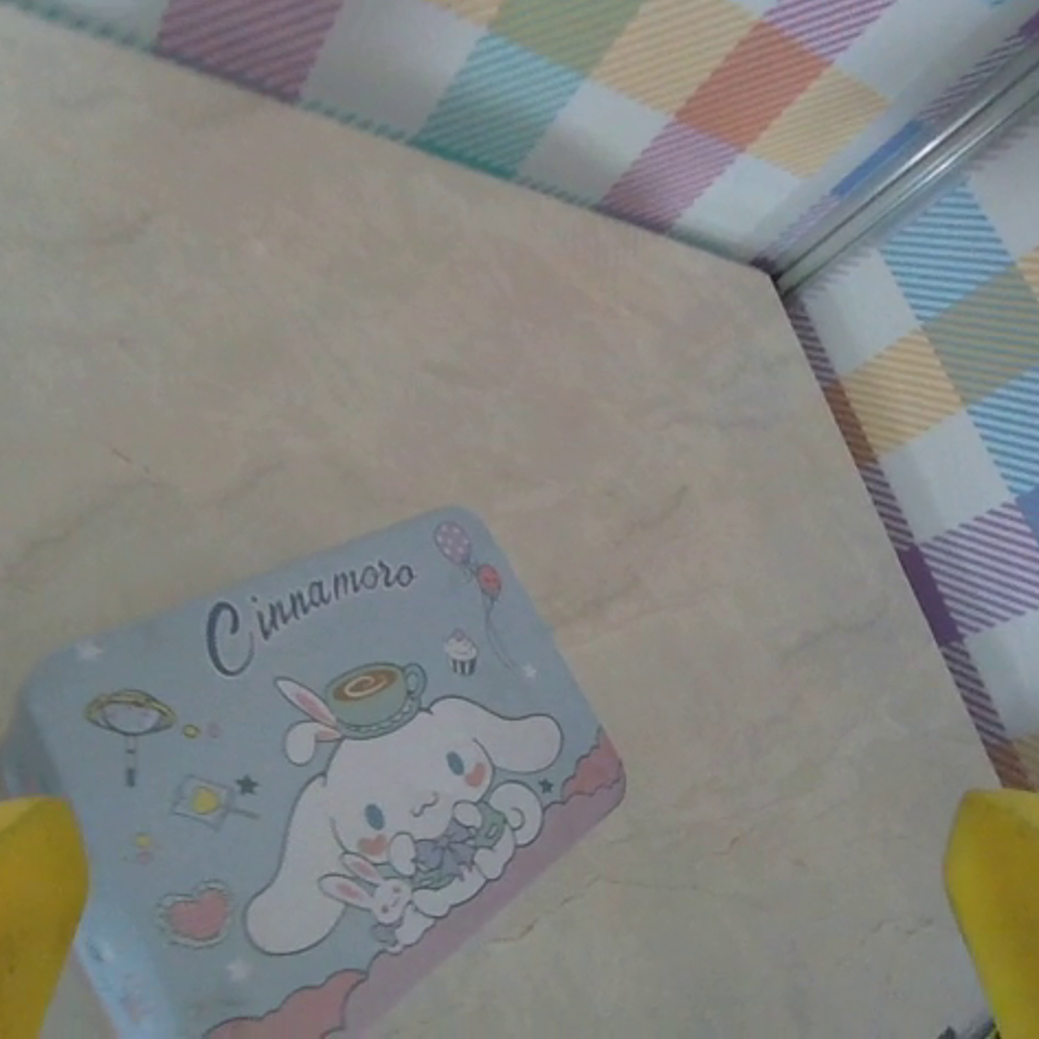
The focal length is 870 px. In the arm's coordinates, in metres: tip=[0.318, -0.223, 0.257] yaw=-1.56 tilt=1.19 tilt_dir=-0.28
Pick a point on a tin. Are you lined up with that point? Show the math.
Tin: pixel (321, 798)
Spot straight below the gripper: (33, 1037)
Error right in the picture ~ 0.047 m
Error up in the picture ~ 0.057 m
Picture right, in the arm's axes = (cos(yaw), sin(yaw)) = (cos(-1.56), sin(-1.56)) = (0.011, -1.000)
Picture up, in the arm's axes = (-sin(yaw), cos(yaw)) = (1.000, 0.011)
Move = error right * picture right + error up * picture up = 0.047 * (0.011, -1.000) + 0.057 * (1.000, 0.011) = (0.058, -0.046) m
New position = tip + move = (0.318, -0.223) + (0.058, -0.046) = (0.376, -0.269) m
Distance to move = sqrt(0.058**2 + (-0.046)**2) = 0.074 m
Lined up (within 0.02 m)? 0.074 >= 0.02, so no
